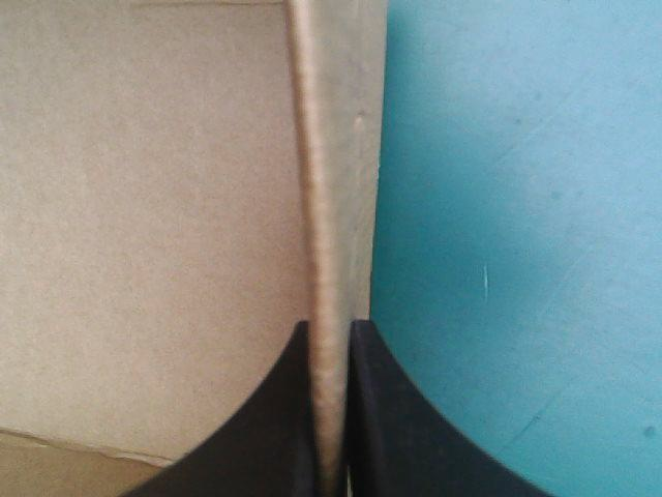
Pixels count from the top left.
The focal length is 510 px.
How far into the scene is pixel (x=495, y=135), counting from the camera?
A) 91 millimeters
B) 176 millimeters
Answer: B) 176 millimeters
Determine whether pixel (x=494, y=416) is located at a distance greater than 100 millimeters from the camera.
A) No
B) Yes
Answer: B) Yes
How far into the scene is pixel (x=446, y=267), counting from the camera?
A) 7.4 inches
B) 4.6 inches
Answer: A) 7.4 inches
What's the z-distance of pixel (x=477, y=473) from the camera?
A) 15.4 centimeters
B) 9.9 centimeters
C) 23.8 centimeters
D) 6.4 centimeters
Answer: D) 6.4 centimeters
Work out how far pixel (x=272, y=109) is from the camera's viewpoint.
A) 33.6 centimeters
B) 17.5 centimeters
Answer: B) 17.5 centimeters
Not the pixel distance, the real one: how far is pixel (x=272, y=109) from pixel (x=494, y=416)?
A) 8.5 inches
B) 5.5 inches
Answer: B) 5.5 inches
